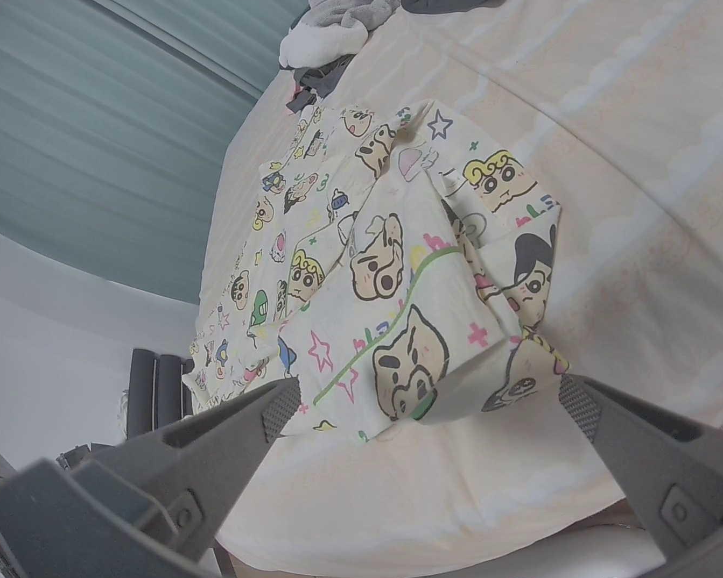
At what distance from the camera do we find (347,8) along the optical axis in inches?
13.20

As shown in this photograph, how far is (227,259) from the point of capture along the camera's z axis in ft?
1.782

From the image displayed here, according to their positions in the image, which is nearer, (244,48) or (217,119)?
(244,48)

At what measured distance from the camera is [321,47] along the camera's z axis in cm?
36.0

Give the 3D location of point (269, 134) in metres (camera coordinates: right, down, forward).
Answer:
(-0.234, -0.357, 0.605)

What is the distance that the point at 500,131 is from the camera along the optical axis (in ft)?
0.471

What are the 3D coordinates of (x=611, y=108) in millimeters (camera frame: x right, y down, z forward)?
(130, -93, 89)

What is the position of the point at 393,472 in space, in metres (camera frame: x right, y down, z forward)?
(0.014, 0.106, 0.149)

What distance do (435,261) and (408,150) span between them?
132mm

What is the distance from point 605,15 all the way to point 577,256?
188mm

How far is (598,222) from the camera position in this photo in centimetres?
9.5

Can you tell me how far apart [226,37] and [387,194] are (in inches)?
59.23

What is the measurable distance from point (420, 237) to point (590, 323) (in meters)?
0.084

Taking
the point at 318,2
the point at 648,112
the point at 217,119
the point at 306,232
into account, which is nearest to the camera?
the point at 648,112

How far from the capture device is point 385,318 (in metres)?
0.138

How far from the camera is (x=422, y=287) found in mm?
103

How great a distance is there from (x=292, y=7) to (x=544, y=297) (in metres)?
1.635

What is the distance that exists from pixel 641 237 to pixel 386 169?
0.184 metres

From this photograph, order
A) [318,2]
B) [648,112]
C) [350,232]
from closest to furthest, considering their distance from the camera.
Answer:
[648,112]
[350,232]
[318,2]

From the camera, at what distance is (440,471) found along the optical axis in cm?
13.0

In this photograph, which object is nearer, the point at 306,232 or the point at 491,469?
the point at 491,469

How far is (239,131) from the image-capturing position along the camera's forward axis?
3.626 ft

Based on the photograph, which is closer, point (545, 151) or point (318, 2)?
point (545, 151)
